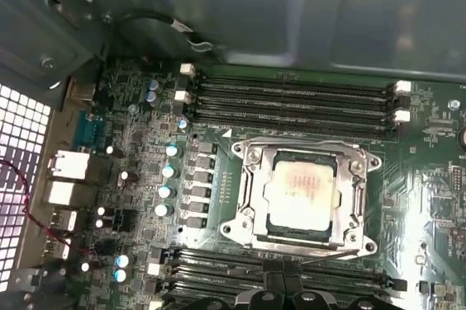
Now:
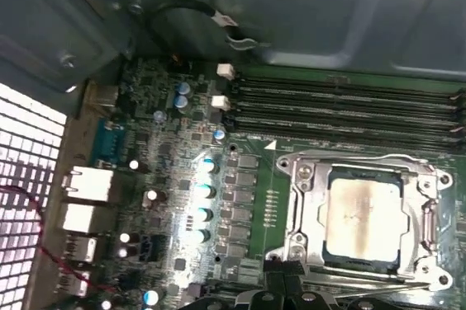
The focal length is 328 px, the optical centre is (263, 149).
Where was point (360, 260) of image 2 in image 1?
[299, 230]
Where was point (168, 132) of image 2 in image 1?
[141, 122]
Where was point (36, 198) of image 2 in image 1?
[25, 175]
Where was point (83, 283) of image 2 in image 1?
[65, 247]
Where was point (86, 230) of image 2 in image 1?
[67, 203]
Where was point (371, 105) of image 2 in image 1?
[313, 98]
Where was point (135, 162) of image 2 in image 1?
[111, 148]
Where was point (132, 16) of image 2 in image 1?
[104, 24]
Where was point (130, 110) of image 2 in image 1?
[109, 104]
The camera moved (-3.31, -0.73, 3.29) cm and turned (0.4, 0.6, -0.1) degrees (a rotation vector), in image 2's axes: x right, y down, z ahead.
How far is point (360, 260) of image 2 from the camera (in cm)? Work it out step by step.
Same point in image 1: (299, 230)
Lens distortion: small
Corrected for the turn = (299, 230) rotated by (-0.4, -0.6, 0.1) degrees = (295, 232)
Disparity in x = 295 - 360 = -65 px
Pixels from centre = 295 - 263 = 32 px
Depth = (focal length · move right - pixels from centre · move ahead) / disparity = (328 · (-3.31) - 32 · 3.29) / (-65) = (-1085.68 - 105.28) / (-65) = -1190.96 / (-65) = 18.3 cm
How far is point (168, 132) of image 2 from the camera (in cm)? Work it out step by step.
Same point in image 1: (141, 122)
Lens distortion: small
Corrected for the turn = (141, 122) rotated by (-0.4, -0.6, 0.1) degrees = (137, 124)
Disparity in x = 137 - 168 = -31 px
Pixels from centre = 137 - 263 = -126 px
Depth = (focal length · move right - pixels from centre · move ahead) / disparity = (328 · (-3.31) - (-126) · 3.29) / (-31) = (-1085.68 - (-414.54)) / (-31) = -671.14 / (-31) = 21.6 cm
